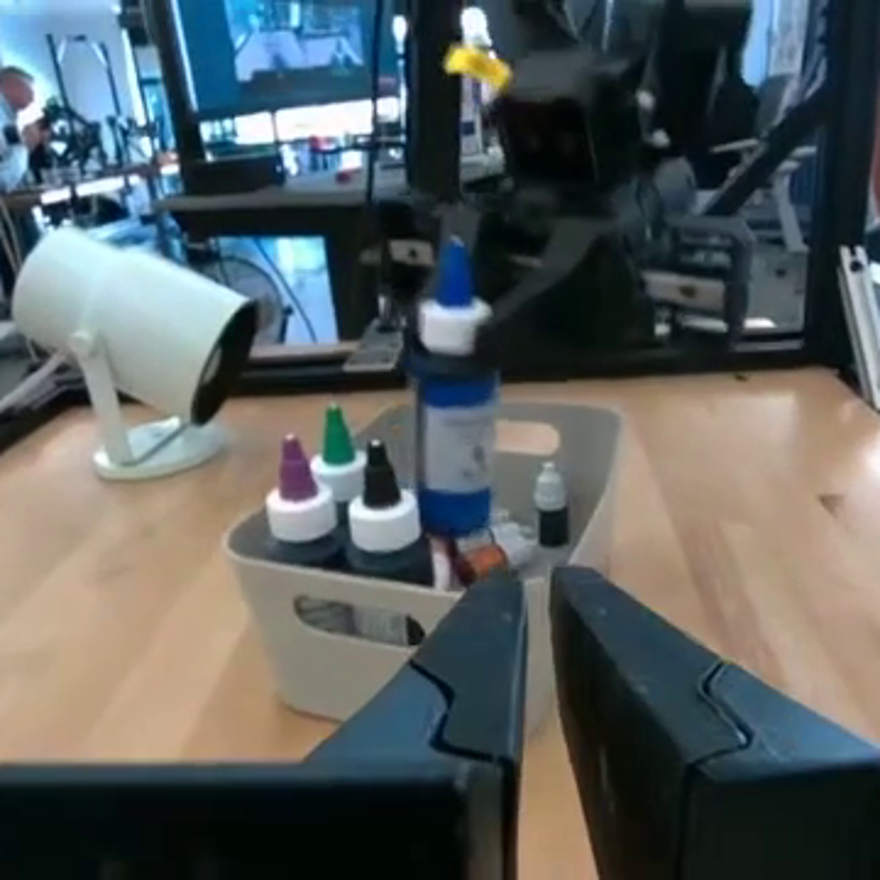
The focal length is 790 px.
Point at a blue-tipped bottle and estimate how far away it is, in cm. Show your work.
Location: (458, 387)
Edge pixels: (448, 243), (461, 536)
Size in pixels = sqrt((461 - 448)^2 + (536 - 243)^2) = 293 px
Real size ≈ 11.3 cm
Depth = focal length * real size / size in pixels = 790 * 11.3 / 293 = 30.5 cm
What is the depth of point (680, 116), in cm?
36.6
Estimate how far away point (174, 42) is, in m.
1.116
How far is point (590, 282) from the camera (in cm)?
31.7
